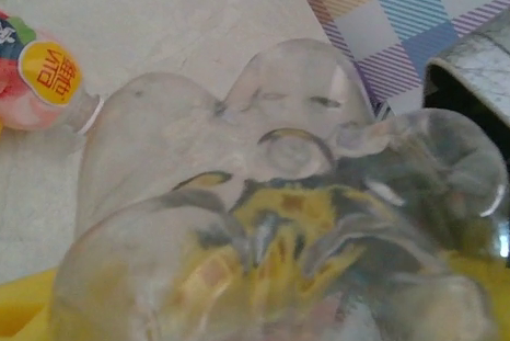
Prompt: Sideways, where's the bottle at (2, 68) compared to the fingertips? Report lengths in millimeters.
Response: 162 mm to the left.

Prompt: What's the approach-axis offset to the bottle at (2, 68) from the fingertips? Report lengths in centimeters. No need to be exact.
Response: Approx. 17 cm.

